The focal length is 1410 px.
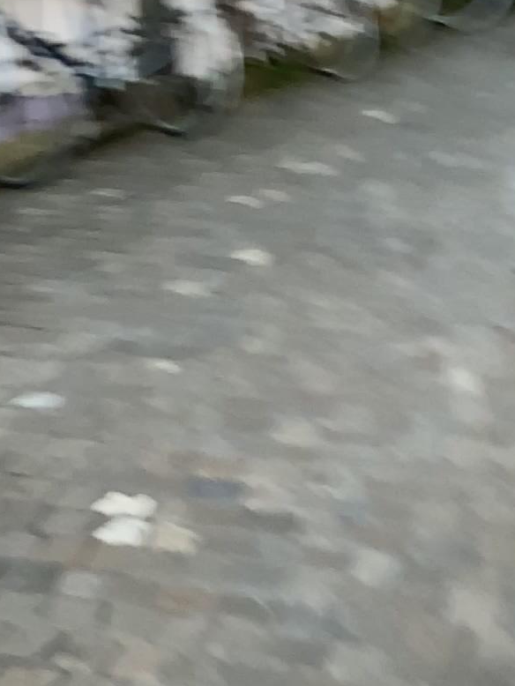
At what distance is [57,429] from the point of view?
309 centimetres

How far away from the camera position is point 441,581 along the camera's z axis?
2.41 m

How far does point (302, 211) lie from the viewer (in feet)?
15.6

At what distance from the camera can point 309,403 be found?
10.4 ft

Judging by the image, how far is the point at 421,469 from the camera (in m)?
2.82

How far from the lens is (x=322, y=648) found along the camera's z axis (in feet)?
7.31

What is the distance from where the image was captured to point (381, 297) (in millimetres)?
3869

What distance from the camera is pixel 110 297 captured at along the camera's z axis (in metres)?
4.02
